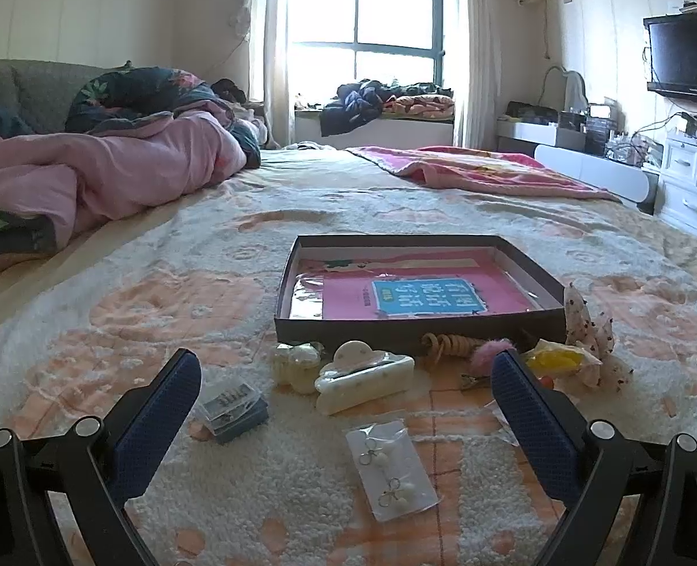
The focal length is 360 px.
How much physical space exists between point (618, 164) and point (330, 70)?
2.657 m

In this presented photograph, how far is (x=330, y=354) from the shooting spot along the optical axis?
0.300 meters

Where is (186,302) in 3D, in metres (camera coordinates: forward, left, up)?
(0.390, 0.191, -0.025)

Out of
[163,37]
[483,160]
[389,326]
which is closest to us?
[389,326]

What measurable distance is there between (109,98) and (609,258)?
1507 millimetres

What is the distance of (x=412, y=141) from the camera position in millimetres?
2847

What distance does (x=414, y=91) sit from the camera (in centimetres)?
284.5

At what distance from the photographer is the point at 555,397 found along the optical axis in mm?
77

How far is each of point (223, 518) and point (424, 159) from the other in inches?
54.78

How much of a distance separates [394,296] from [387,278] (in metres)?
0.053

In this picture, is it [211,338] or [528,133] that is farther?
[528,133]

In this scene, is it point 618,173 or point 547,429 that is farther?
point 618,173

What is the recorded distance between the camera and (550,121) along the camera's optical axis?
247.0 centimetres

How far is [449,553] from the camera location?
5.80 inches

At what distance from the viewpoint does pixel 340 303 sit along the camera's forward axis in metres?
0.391

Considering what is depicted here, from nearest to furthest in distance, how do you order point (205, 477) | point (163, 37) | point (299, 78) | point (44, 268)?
point (205, 477) → point (44, 268) → point (163, 37) → point (299, 78)

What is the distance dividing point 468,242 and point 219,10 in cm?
306.9

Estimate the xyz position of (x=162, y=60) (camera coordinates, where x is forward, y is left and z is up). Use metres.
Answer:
(2.169, 1.519, 1.780)

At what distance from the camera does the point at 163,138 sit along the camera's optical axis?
2.547ft

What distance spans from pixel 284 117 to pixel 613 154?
244.4 cm

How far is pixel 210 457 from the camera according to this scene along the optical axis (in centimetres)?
19.9

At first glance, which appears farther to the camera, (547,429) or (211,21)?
(211,21)

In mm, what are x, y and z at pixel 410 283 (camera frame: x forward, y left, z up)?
(433, -77, 0)
